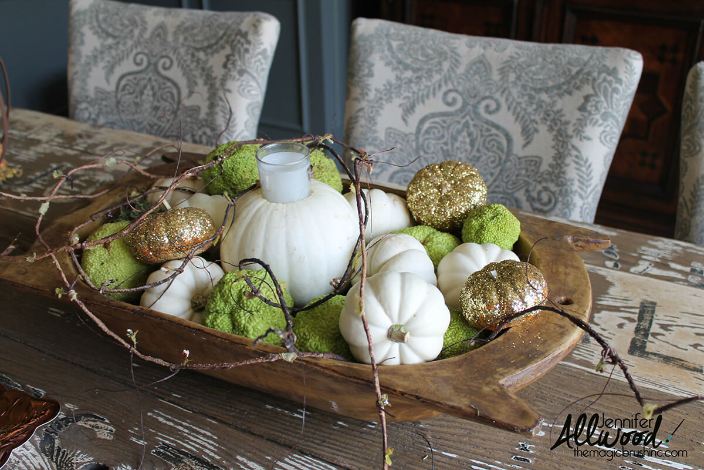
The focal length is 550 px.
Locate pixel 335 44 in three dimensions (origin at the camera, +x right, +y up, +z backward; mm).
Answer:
(-69, 781, -2279)

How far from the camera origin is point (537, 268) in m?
0.61

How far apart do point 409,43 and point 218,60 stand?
430mm

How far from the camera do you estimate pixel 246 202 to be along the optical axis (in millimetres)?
626

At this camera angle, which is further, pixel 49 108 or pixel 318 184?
pixel 49 108

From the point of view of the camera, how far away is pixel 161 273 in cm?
60

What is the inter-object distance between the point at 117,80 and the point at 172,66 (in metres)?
0.16

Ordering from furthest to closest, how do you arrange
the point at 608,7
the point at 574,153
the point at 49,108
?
1. the point at 49,108
2. the point at 608,7
3. the point at 574,153

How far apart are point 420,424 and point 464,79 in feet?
2.31

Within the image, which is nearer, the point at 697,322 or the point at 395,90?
the point at 697,322

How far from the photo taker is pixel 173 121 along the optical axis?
1.29 metres

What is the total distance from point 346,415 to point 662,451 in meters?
0.30

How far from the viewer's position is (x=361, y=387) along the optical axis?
46 cm

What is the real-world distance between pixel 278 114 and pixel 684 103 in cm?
187

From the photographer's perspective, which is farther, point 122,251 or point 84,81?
point 84,81

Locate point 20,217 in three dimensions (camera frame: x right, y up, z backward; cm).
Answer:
(-56, 3, -93)

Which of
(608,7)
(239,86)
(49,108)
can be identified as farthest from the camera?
(49,108)

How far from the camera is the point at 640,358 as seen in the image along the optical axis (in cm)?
62

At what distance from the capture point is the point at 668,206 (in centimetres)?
191

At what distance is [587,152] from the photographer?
0.98 m

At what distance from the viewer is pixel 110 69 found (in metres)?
1.34

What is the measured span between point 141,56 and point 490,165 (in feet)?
2.77

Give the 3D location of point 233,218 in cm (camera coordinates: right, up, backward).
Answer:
(-13, 2, -62)
